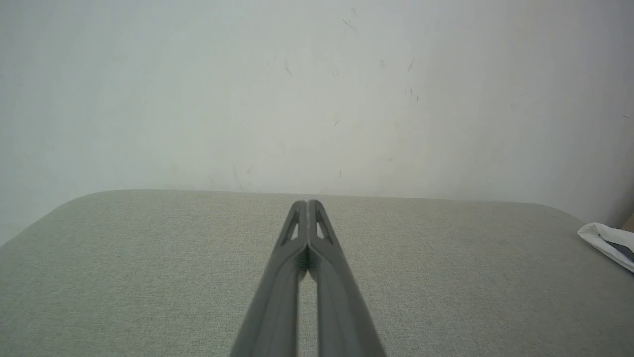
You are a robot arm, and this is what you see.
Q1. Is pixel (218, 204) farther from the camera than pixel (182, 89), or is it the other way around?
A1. pixel (182, 89)

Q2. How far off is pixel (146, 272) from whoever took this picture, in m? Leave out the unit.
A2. 0.266

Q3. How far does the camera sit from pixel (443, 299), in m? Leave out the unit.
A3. 0.264

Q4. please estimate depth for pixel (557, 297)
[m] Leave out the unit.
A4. 0.278

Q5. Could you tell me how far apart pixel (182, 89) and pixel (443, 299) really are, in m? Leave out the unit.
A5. 0.575

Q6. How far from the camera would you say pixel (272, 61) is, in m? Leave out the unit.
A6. 0.497

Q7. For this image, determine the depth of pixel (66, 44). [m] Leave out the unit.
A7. 0.444

